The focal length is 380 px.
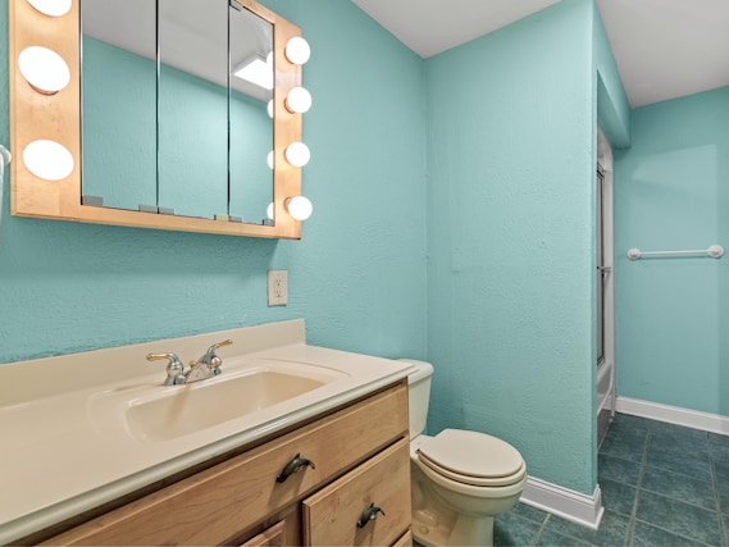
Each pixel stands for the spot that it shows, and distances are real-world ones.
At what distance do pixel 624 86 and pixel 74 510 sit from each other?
3.43 metres

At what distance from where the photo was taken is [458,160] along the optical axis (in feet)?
6.89

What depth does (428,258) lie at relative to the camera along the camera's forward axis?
223 centimetres

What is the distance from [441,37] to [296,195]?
130 centimetres

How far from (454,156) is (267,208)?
3.94 ft

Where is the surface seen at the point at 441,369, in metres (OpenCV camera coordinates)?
(0.43, 0.54, 2.16)

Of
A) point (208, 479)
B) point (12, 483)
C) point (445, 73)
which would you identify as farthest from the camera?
point (445, 73)

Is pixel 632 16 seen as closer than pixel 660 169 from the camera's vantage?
Yes

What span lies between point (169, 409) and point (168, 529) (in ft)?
1.35

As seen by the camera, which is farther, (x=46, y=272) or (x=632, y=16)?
(x=632, y=16)

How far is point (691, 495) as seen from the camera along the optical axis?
1868 mm

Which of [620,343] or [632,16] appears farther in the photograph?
[620,343]

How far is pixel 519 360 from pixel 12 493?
1850 millimetres

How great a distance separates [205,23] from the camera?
3.99 feet

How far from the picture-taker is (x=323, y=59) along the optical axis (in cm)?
162

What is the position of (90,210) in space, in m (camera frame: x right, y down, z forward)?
(-0.67, -0.15, 0.95)

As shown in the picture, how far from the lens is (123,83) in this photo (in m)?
1.04

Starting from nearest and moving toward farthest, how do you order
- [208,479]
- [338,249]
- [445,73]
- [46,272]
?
[208,479] < [46,272] < [338,249] < [445,73]

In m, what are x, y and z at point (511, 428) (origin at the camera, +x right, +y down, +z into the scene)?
(0.73, 0.77, 1.90)

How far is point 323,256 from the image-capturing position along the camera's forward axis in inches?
63.4

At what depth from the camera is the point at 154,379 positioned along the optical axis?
104cm

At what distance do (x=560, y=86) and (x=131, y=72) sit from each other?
1.72 meters

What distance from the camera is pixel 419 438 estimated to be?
68.0 inches
